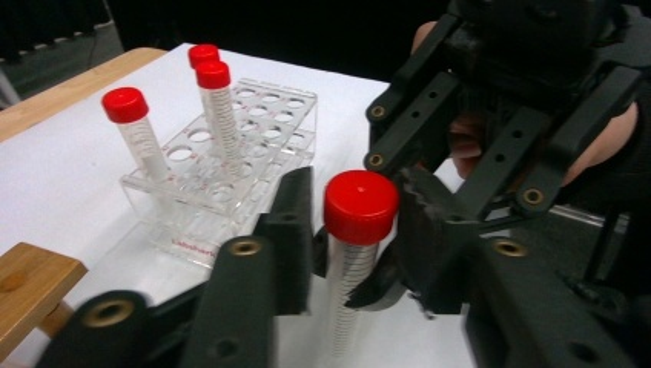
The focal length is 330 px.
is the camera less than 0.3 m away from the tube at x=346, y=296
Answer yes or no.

Yes.

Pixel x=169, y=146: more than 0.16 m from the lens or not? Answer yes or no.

Yes.

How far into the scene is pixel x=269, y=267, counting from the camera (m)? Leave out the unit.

0.063

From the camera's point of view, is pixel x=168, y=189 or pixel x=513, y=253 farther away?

pixel x=168, y=189

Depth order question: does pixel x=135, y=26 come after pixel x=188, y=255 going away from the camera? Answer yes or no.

Yes.

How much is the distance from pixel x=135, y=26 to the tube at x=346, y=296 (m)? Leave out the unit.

1.526

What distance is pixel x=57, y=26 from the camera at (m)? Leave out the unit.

1.931

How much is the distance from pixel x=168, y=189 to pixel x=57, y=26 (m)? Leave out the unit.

2.444

